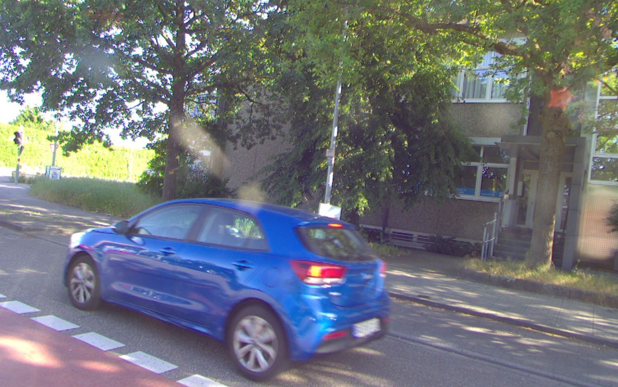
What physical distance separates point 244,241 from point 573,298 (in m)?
7.54

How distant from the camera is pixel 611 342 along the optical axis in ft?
21.9

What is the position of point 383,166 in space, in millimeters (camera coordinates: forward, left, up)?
(13759, -2159, 748)

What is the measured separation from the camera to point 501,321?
7.42 metres

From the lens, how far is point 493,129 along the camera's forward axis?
1870 centimetres

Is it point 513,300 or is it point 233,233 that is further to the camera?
point 513,300

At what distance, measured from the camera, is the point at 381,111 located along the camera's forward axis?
564 inches

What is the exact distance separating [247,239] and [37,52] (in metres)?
14.5

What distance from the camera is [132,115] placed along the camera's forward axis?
18.9m

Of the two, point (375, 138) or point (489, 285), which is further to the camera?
point (375, 138)

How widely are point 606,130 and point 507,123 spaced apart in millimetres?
3282

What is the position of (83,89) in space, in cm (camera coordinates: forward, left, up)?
(1881, 892, 394)

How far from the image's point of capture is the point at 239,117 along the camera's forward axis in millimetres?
21155

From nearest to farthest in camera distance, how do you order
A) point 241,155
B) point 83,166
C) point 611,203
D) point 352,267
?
point 352,267, point 611,203, point 241,155, point 83,166

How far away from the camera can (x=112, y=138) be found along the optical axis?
762 inches

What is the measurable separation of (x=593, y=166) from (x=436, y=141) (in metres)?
6.70

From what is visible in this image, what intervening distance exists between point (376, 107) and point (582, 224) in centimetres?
879

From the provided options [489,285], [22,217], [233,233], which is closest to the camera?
[233,233]

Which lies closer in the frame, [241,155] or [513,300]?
[513,300]

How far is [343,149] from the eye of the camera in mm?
13922

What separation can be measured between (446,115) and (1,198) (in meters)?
16.3

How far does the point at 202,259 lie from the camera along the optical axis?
4.41 m

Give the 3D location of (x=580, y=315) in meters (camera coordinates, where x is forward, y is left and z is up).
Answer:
(8.06, -4.62, -2.00)
